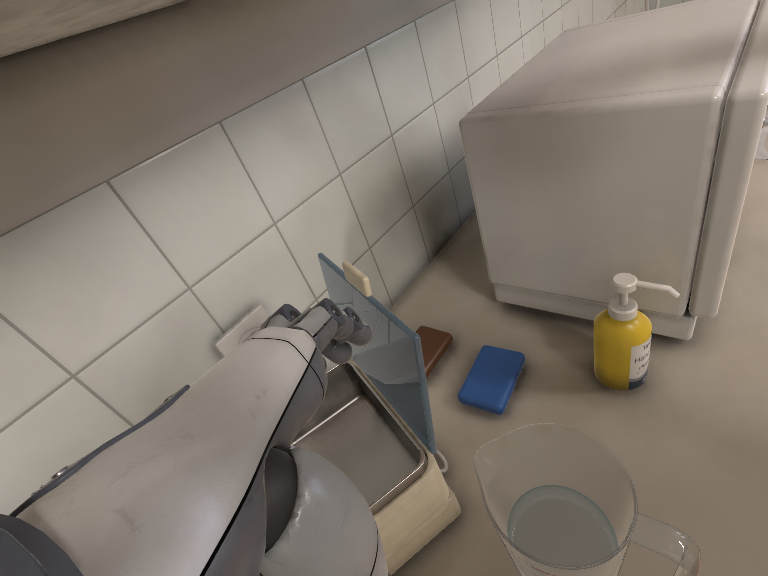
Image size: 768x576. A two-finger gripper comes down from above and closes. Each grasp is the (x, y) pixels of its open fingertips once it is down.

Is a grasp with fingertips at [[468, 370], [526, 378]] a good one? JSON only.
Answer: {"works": true}

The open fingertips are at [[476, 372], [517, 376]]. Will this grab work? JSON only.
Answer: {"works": false, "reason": "too_narrow"}

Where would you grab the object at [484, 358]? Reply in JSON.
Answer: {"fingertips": [[465, 374], [523, 389]]}

